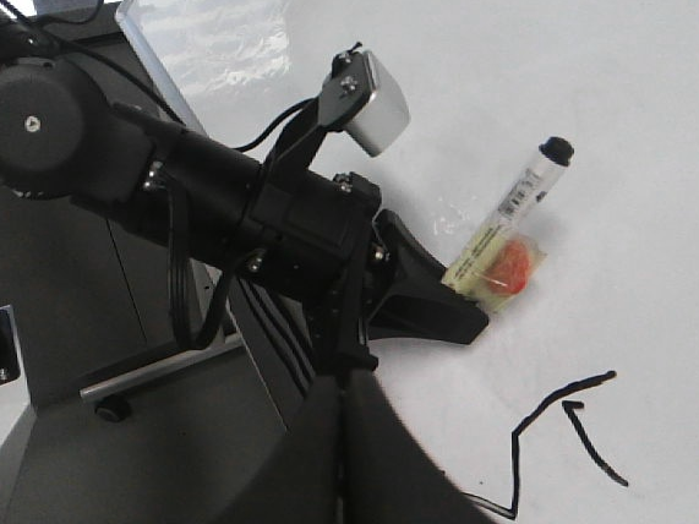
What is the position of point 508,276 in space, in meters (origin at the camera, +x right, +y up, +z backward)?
(0.082, -0.007, -0.310)

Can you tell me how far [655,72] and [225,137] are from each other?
369 millimetres

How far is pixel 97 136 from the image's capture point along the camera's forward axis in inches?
9.72

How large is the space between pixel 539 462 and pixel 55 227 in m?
1.015

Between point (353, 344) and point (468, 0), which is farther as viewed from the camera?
point (468, 0)

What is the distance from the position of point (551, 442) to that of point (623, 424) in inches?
1.41

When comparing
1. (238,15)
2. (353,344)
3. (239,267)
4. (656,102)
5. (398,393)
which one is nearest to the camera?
(353,344)

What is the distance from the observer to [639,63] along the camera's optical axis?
32.1 centimetres

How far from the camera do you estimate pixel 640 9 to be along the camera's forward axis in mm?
328

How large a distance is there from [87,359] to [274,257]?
1.184 meters

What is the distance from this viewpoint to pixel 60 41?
0.258 metres

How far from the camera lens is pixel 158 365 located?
137.0 cm

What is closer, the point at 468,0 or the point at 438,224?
the point at 438,224

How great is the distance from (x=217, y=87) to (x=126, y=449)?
101.8cm

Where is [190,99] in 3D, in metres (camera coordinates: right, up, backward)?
(-0.165, 0.168, -0.621)

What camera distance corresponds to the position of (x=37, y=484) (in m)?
1.300

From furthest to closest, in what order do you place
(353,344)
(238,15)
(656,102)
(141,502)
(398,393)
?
1. (141,502)
2. (238,15)
3. (398,393)
4. (656,102)
5. (353,344)

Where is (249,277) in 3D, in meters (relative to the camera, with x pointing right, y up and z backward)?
(-0.049, -0.007, -0.292)

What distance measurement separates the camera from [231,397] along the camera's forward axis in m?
1.349

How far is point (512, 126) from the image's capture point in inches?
14.26

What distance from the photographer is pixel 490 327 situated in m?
0.336

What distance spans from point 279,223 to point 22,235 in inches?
38.87
